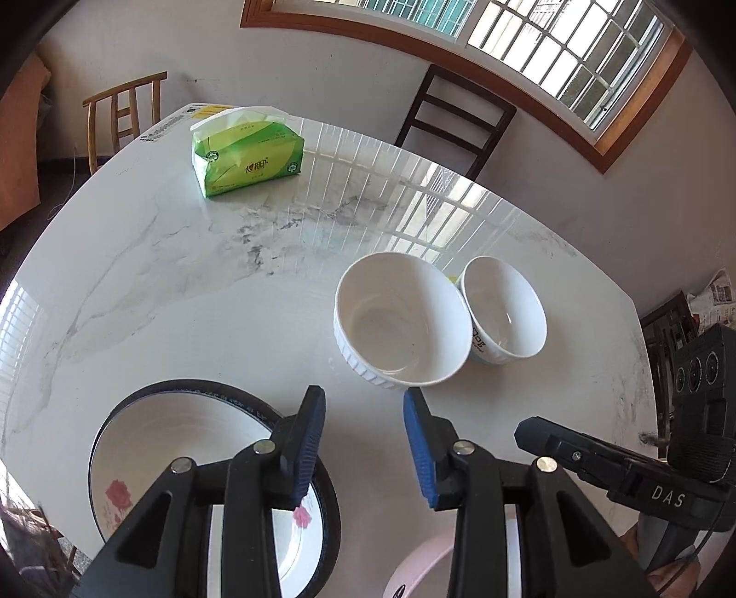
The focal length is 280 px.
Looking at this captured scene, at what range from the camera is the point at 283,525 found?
0.491ft

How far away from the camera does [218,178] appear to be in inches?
10.16

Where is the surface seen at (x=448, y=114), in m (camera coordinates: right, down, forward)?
(0.296, -0.702, 0.759)

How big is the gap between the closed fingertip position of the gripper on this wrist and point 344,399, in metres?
0.101

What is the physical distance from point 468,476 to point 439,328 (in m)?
0.188

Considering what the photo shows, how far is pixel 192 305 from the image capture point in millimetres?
221

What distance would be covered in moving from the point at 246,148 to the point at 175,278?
0.165 metres

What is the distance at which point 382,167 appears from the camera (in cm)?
40.0

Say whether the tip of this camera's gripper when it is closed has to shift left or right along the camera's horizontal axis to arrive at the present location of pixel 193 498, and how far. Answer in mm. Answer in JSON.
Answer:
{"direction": "left", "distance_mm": 45}

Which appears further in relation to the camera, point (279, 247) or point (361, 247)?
point (361, 247)

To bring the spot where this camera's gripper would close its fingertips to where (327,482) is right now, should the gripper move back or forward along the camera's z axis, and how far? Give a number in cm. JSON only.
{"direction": "forward", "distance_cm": 3.7}

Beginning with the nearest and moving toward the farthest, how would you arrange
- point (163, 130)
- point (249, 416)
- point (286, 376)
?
point (249, 416)
point (286, 376)
point (163, 130)

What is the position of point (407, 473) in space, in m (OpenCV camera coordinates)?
(0.037, 0.130, 0.209)

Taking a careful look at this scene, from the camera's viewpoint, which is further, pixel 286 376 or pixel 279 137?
pixel 279 137

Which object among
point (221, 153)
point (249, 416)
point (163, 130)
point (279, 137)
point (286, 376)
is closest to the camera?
point (249, 416)

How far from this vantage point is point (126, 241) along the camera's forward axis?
0.734 ft

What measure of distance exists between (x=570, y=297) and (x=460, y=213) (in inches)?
10.04

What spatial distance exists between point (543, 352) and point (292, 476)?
0.363 meters

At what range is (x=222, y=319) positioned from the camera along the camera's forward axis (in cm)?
22.5

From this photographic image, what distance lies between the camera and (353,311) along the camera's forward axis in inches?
9.42

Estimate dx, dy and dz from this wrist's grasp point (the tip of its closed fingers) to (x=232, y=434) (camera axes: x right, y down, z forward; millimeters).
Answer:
(-87, 43, 31)

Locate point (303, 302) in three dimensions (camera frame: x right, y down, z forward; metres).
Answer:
(-0.055, -0.014, 0.255)

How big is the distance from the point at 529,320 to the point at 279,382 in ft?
0.851

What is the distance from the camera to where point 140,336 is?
0.193 m

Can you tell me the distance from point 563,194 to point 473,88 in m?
0.597

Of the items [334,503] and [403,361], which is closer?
[334,503]

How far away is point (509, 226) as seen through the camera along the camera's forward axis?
43.8cm
